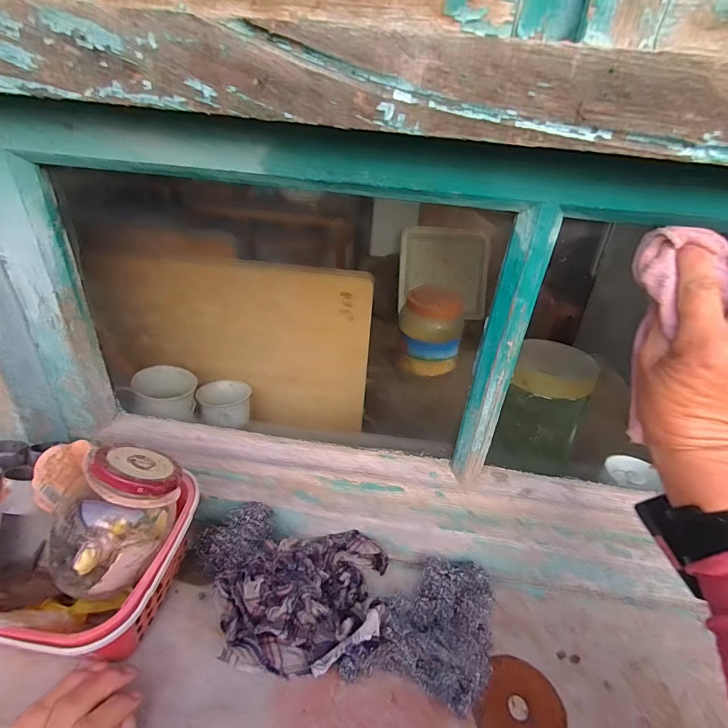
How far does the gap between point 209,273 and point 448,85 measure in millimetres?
393

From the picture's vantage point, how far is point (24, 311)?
0.380m

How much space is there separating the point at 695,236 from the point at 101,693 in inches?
20.06

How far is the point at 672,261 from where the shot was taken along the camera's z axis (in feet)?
0.935

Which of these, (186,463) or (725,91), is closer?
(725,91)

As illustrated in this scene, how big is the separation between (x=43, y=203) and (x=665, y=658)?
0.643 metres

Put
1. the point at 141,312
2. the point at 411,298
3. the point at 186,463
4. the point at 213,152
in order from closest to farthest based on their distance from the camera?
the point at 213,152, the point at 186,463, the point at 141,312, the point at 411,298

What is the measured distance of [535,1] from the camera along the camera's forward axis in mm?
244

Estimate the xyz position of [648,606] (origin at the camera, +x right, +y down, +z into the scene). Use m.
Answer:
(0.271, 0.231, 0.406)

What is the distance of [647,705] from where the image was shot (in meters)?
0.343

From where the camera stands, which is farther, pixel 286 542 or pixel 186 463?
pixel 186 463

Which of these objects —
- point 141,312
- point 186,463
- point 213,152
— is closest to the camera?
point 213,152

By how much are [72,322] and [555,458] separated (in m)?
0.515

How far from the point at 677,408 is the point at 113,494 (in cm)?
39.7

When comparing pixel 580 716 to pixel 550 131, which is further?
pixel 580 716

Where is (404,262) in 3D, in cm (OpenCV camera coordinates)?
(26.7, -67.4, 282.4)

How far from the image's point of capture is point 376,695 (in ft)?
1.097

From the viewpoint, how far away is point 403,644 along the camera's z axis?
342 millimetres

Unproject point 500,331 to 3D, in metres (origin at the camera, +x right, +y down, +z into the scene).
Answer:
(0.109, -0.026, 0.339)

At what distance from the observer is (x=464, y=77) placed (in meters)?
0.223

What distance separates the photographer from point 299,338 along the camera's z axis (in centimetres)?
55.7

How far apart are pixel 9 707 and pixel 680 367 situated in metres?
0.530

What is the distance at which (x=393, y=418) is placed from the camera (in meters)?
1.020
